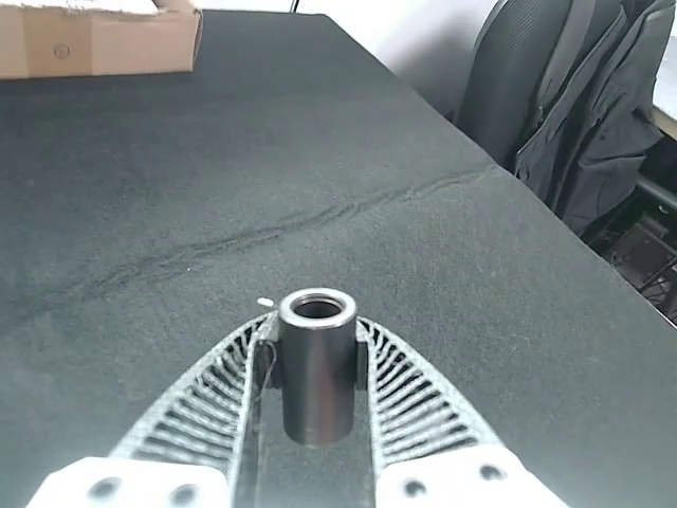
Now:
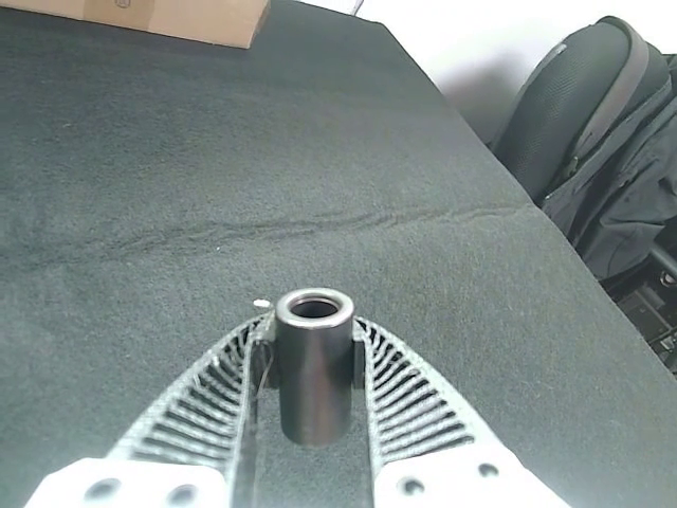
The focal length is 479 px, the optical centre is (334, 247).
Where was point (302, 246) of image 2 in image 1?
[269, 251]
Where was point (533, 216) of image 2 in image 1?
[497, 176]
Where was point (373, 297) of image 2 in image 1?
[344, 286]
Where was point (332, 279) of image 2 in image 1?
[302, 277]
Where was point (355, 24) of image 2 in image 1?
[297, 21]
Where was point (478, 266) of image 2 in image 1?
[445, 236]
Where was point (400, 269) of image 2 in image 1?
[367, 254]
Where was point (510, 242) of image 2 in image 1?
[475, 207]
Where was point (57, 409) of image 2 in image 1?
[62, 440]
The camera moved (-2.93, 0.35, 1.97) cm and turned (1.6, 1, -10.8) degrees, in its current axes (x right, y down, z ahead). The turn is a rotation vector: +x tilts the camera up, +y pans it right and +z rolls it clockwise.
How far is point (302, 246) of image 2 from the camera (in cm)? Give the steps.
In image 1: (269, 251)
Lens distortion: small
Without the rotation = (269, 251) rotated by (-1.6, -1, 10.8) degrees = (260, 251)
Shift in x = 260 - 302 = -42 px
Pixels from centre = 260 - 334 = -74 px
Depth = (focal length * move right - pixels from centre * move ahead) / shift = (479 * (-2.93) - (-74) * 1.97) / (-42) = (-1403.47 - (-145.78)) / (-42) = -1257.69 / (-42) = 29.9 cm
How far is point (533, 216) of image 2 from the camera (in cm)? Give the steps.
In image 1: (497, 176)
Lens distortion: small
Without the rotation = (497, 176) rotated by (-1.6, -1, 10.8) degrees = (496, 221)
Shift in x = 496 - 533 = -37 px
Pixels from centre = 496 - 334 = 162 px
Depth = (focal length * move right - pixels from centre * move ahead) / shift = (479 * (-2.93) - 162 * 1.97) / (-37) = (-1403.47 - 319.14) / (-37) = -1722.61 / (-37) = 46.6 cm
